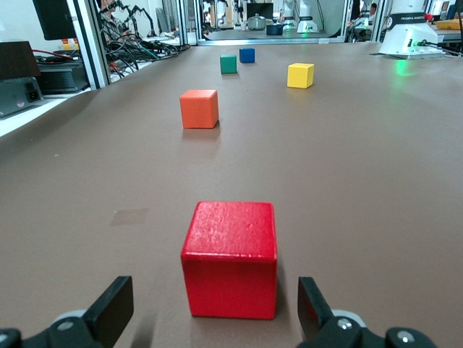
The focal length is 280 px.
When you look at this picture and think about how far things are from the camera, which would you say is nearer, the green block located at 227,61 or the red block located at 228,251?

Of the green block located at 227,61 and the red block located at 228,251, the lower depth value goes to the red block.

What distance separates the blue block located at 247,54 from the camera? Round it.

From the lens, the blue block located at 247,54 is about 107 centimetres away.

Planning a pinch grasp: is the yellow cube narrower than the 4.7 centimetres finger gap?

No

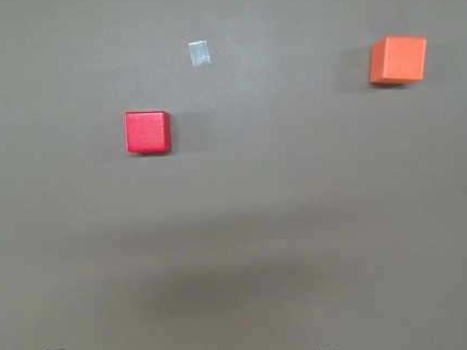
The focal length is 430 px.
What distance separates the red block located at 147,128 from the camera? Round it.

From the lens, the red block located at 147,128 is about 52 centimetres away.

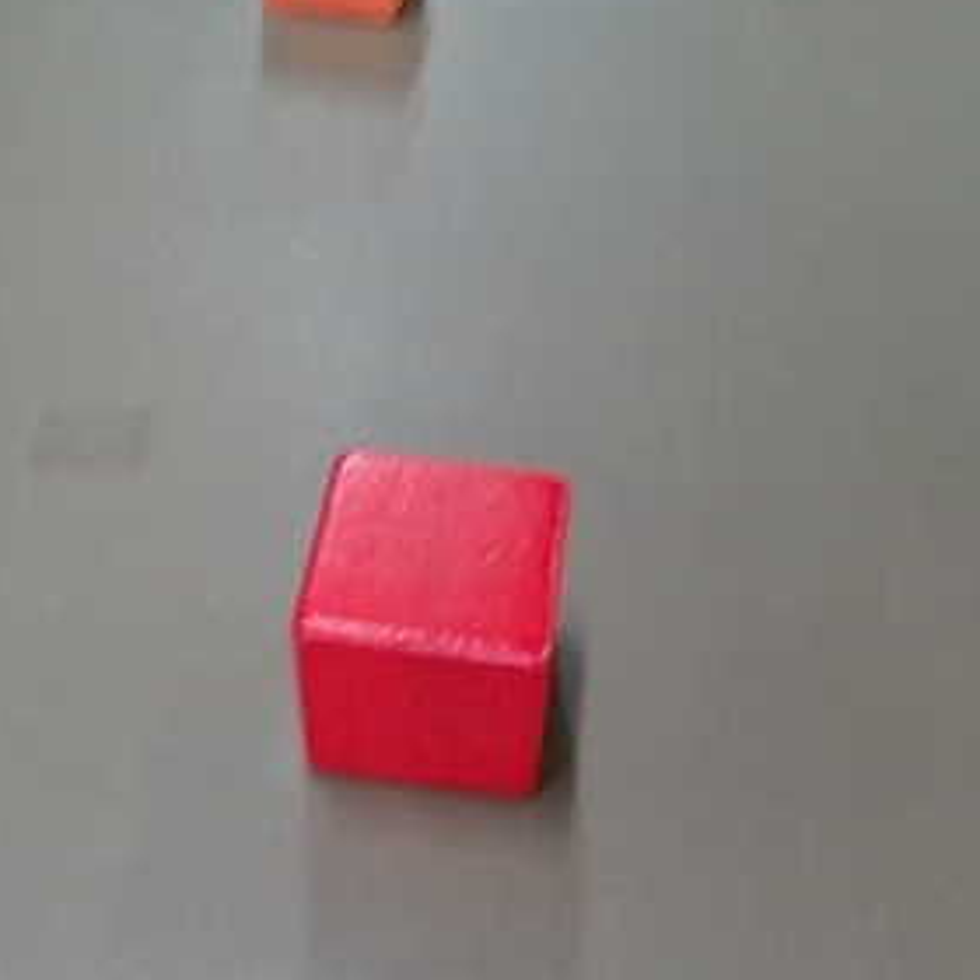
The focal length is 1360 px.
What distance separates the red block located at 435,565 from the camera? Round it.

From the lens, the red block located at 435,565 is about 26 centimetres away.

